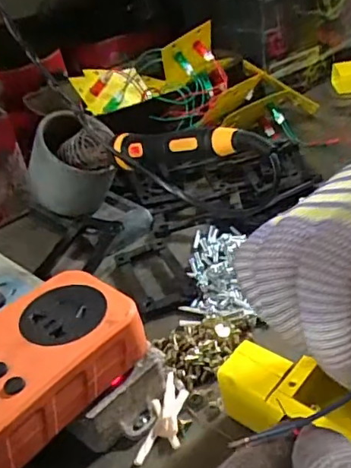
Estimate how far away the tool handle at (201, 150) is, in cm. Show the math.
Endpoints: (115, 151), (270, 141)
Actual size ≈ 9.8 cm
Size in pixels = √((270 - 115)² + (151 - 141)²) = 155 px
Focal length ≈ 500 px
Distance = focal length · actual size / size in pixels = 500 · 9.8 / 155 = 31.6 cm
